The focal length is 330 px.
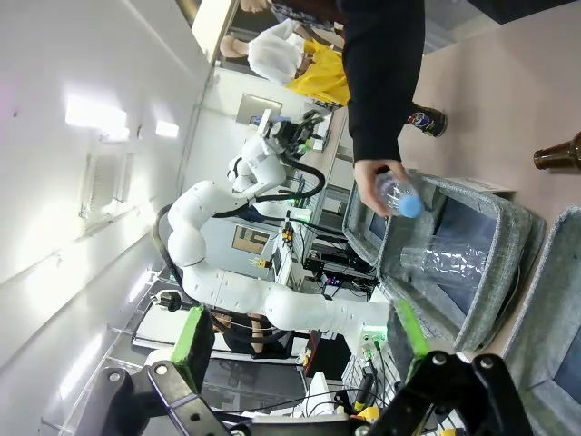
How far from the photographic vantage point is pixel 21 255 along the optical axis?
67.17 inches

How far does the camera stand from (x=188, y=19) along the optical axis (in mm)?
3825

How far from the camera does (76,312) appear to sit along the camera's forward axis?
2633 mm

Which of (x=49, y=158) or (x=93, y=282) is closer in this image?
(x=49, y=158)

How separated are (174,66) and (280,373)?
13.814 feet

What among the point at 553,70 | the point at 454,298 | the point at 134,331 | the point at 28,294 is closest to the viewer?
the point at 553,70

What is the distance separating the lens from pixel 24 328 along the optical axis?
173.4 centimetres

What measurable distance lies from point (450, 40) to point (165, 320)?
4174 millimetres

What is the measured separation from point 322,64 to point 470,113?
6.529 feet

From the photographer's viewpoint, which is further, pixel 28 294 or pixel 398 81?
pixel 28 294

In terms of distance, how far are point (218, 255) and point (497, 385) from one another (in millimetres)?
5892

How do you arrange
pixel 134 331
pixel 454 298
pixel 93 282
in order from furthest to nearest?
pixel 134 331 → pixel 93 282 → pixel 454 298

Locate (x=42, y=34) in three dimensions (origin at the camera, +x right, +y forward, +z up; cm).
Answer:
(-159.0, 138.7, 121.3)

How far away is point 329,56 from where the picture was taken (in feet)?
7.56

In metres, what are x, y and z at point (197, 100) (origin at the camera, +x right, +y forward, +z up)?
(-1.621, 5.261, 2.138)

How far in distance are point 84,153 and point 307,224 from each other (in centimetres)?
195.5

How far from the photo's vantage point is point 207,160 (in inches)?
214.63

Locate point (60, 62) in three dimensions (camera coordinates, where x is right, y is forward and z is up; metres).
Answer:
(-1.611, 1.681, 1.129)

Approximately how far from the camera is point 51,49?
5.050 ft

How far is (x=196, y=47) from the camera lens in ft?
14.69

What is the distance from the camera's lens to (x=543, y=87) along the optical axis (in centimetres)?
36.9

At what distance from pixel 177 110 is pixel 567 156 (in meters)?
4.92

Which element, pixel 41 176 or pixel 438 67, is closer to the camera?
pixel 438 67
